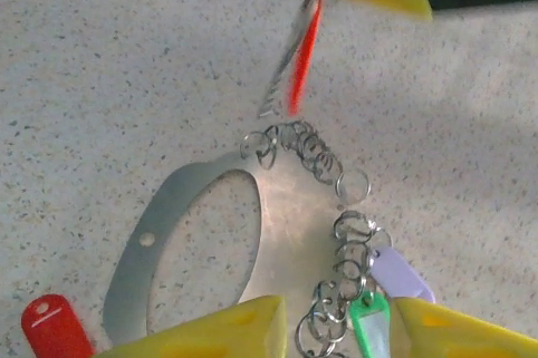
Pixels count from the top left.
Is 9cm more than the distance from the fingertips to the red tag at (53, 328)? nope
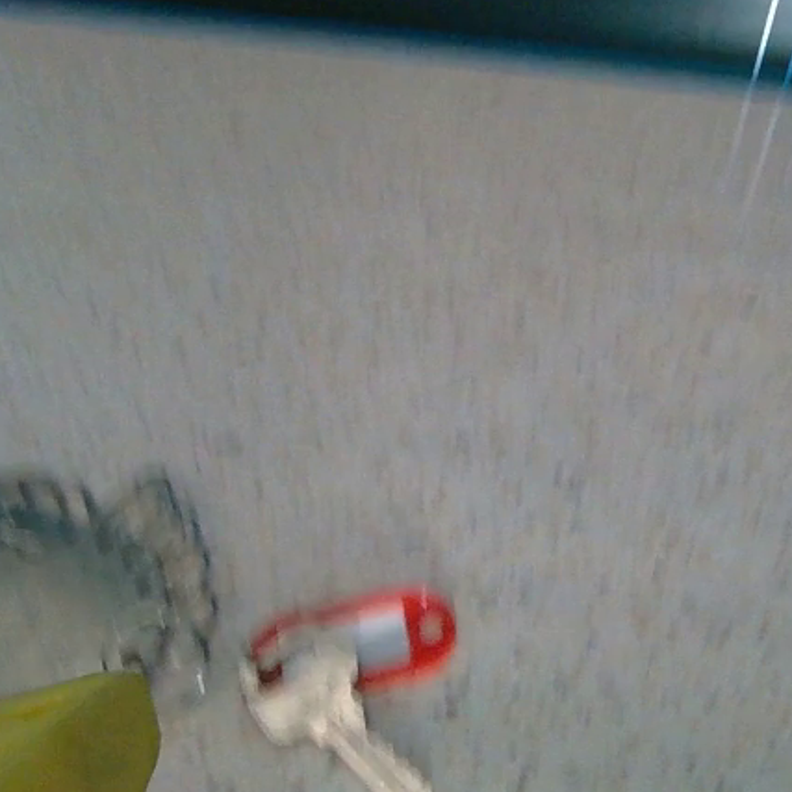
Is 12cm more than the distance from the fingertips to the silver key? yep
